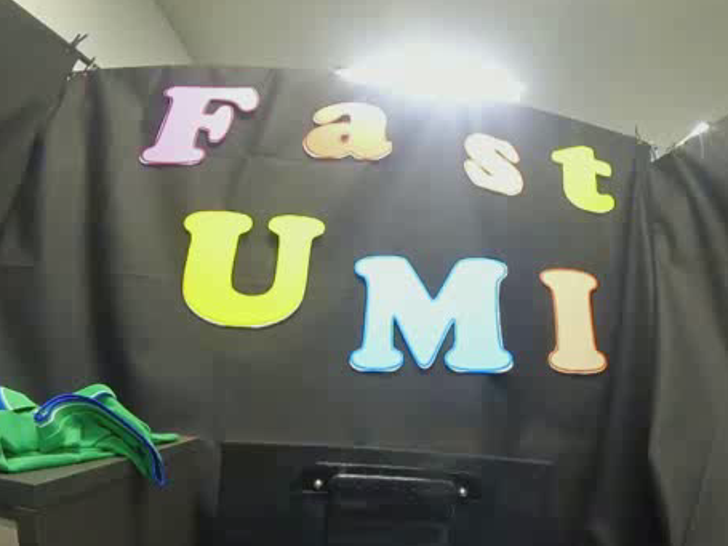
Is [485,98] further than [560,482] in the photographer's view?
Yes

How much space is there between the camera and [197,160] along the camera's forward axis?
4.161ft

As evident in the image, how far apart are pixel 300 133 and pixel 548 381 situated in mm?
941

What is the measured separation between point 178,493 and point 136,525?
0.10 metres

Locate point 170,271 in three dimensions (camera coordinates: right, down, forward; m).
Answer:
(-0.436, -0.025, 1.144)

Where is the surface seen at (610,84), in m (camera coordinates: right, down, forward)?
(1.140, -1.166, 2.266)

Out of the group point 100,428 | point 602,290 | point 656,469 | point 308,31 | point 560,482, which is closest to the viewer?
point 100,428

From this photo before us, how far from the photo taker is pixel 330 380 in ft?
3.51

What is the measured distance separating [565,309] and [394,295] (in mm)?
417

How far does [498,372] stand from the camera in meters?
1.10

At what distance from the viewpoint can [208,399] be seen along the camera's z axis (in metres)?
1.03

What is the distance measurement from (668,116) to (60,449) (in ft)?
9.21

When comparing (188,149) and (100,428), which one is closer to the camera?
(100,428)

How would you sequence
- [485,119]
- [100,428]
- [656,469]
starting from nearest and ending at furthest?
[100,428] → [656,469] → [485,119]

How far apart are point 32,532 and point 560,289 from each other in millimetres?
1210

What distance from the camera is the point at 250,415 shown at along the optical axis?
1.02 meters

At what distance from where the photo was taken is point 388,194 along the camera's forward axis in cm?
127.4

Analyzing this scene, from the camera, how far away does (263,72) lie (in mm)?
1422

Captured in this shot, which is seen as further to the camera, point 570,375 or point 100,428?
point 570,375

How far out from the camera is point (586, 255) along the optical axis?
1272mm

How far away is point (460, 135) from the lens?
4.550 ft

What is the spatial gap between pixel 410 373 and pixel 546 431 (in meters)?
0.35

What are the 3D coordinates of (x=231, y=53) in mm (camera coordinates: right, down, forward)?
(-734, -1435, 2606)
